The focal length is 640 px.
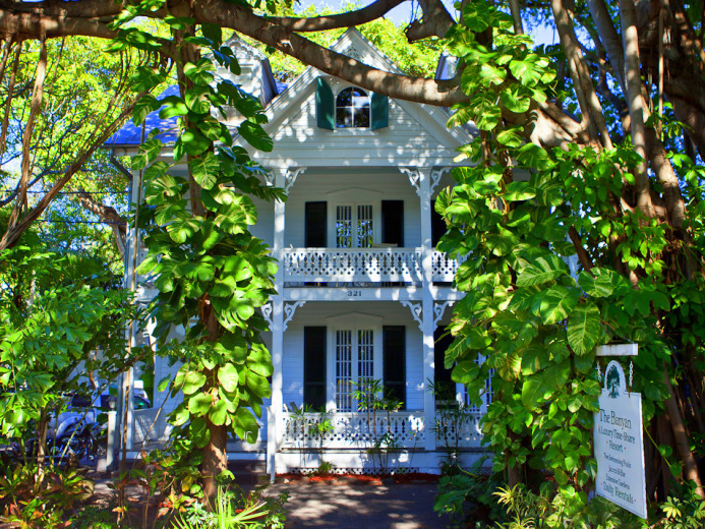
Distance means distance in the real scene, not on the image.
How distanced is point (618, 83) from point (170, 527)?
6073 millimetres

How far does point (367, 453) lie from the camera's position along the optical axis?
39.4 ft

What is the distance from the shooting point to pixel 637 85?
16.5 ft

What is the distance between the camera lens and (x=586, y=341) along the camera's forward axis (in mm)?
3821

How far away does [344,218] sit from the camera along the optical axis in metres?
14.8

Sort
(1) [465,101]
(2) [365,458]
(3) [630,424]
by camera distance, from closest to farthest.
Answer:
(3) [630,424], (1) [465,101], (2) [365,458]

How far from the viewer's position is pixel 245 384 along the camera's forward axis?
15.5ft

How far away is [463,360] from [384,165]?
834 centimetres

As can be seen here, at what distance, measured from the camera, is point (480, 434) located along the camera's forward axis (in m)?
12.3

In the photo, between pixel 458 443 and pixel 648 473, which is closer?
pixel 648 473

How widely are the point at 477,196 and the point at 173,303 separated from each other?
238 cm

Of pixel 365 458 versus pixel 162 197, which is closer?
pixel 162 197

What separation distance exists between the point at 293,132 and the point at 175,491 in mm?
9132

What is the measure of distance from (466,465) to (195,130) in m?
9.19

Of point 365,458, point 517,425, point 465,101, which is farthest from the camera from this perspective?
point 365,458

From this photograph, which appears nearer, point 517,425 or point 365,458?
point 517,425

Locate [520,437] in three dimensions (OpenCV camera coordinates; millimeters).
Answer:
(1296, 1340, 4968)

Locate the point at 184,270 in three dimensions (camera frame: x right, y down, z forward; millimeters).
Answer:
(-1170, 39, 4485)

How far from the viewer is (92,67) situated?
21084mm

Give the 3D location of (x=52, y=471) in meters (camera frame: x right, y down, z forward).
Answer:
(-2.32, 1.60, 4.97)

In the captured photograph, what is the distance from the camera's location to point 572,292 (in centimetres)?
391

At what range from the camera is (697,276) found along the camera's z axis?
505 cm

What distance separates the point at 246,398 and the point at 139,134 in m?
10.6
